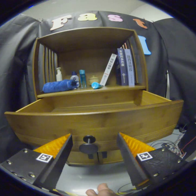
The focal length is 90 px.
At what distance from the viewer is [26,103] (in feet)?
2.129

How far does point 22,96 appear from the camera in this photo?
612 mm

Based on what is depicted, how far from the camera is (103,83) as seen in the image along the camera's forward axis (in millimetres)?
555

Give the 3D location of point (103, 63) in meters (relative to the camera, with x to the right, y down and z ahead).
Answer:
(0.046, -0.337, 0.695)

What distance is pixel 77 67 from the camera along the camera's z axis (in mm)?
698

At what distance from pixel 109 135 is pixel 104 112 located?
56 millimetres

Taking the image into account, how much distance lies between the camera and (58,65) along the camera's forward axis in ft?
2.252

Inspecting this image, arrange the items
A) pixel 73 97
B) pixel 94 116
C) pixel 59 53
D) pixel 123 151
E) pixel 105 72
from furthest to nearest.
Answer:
pixel 59 53, pixel 105 72, pixel 73 97, pixel 94 116, pixel 123 151

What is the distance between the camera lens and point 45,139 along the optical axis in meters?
0.153

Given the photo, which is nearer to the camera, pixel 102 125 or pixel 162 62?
pixel 102 125

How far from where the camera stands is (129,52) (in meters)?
0.435

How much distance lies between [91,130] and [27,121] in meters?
0.146

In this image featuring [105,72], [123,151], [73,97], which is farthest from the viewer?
[105,72]

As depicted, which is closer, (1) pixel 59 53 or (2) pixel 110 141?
(2) pixel 110 141

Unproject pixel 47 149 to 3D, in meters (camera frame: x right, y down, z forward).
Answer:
(-0.066, 0.076, 0.083)

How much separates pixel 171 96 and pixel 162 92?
0.685 feet

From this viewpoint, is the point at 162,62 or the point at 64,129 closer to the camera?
the point at 64,129

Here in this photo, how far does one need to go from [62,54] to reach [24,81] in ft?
1.568

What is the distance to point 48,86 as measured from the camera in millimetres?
417

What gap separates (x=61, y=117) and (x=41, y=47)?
39.13 inches

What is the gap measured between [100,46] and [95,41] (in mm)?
112

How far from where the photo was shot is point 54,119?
0.474 ft

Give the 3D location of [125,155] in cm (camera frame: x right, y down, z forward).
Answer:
(3.7, 8.4, 8.9)
